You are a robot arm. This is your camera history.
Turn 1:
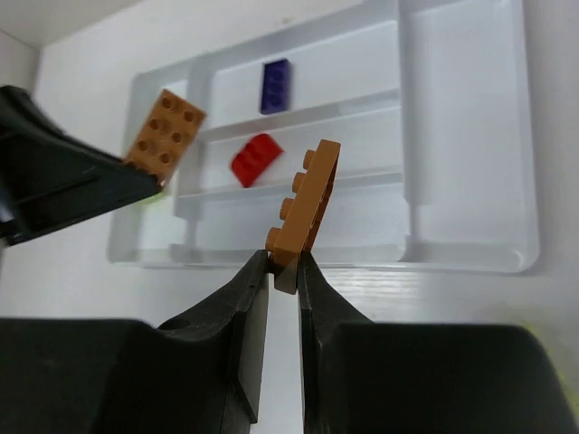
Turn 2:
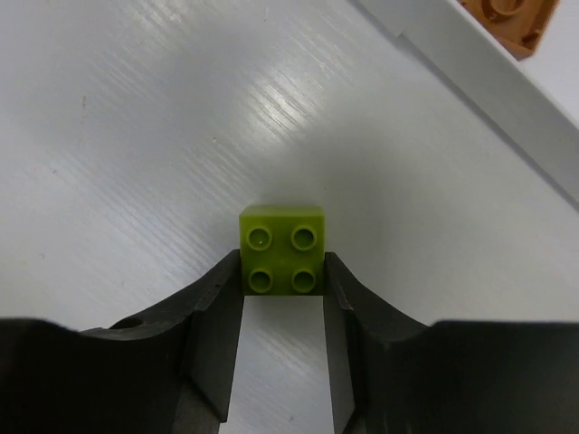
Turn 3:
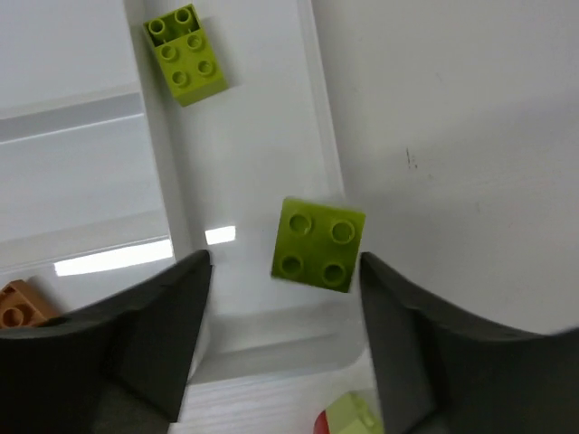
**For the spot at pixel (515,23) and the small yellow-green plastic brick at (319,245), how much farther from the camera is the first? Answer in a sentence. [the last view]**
The difference in camera distance, the spot at pixel (515,23) minus the small yellow-green plastic brick at (319,245), is 10.0 cm.

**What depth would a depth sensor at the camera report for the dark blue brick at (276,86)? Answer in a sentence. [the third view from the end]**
From the lens, the dark blue brick at (276,86) is about 41.5 cm away.

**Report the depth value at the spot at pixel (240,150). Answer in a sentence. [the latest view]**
The spot at pixel (240,150) is at a depth of 22.3 cm.

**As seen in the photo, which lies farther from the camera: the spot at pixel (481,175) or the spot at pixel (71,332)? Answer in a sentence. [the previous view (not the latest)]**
Comparing how far the spot at pixel (481,175) and the spot at pixel (71,332) are from the camera, the farther is the spot at pixel (481,175).

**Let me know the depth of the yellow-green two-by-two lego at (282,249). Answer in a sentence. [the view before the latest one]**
The estimated depth of the yellow-green two-by-two lego at (282,249) from the camera is 13.3 cm.

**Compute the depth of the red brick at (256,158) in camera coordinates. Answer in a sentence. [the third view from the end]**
The camera is separated from the red brick at (256,158) by 40.3 cm.

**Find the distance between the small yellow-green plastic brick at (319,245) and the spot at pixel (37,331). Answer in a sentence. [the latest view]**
The small yellow-green plastic brick at (319,245) and the spot at pixel (37,331) sit about 8.7 cm from each other.

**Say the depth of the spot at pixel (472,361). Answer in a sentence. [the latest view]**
The z-distance from the camera to the spot at pixel (472,361) is 5.2 cm.

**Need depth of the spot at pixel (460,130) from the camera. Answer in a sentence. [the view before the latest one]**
The camera is separated from the spot at pixel (460,130) by 14.4 cm.

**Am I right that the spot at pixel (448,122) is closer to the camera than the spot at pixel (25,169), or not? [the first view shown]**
Nope.

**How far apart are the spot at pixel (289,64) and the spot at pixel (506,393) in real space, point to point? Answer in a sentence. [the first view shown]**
The estimated distance from the spot at pixel (506,393) to the spot at pixel (289,64) is 43.3 cm.

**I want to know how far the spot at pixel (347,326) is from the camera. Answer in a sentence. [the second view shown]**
The camera sees the spot at pixel (347,326) at a depth of 7.5 cm.

